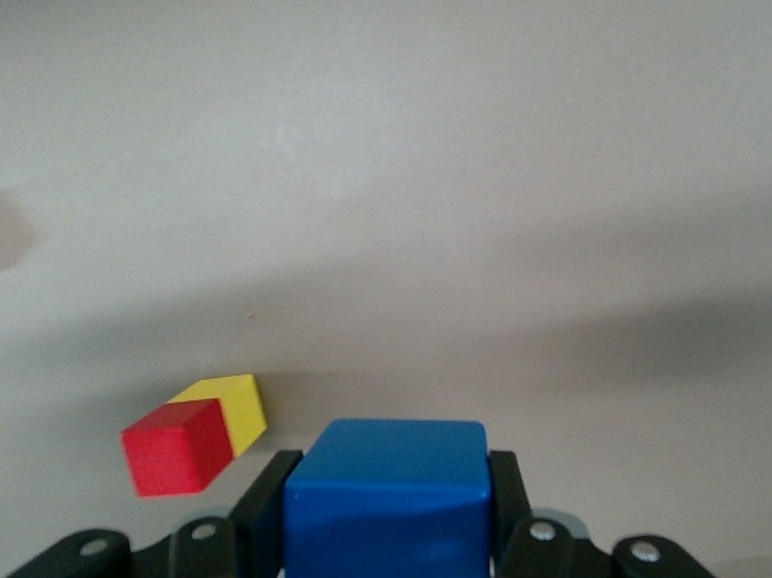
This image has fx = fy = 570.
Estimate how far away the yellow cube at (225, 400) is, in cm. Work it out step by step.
Actual size ≈ 6.4 cm
Edge pixels: (201, 380), (263, 431)
Apparent size = √((263 − 201)² + (431 − 380)²) = 80 px
Depth = focal length × actual size ÷ apparent size = 570 × 6.4 ÷ 80 = 45.6 cm
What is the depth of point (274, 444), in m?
0.47
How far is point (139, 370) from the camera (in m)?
0.47
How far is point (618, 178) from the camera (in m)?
0.38
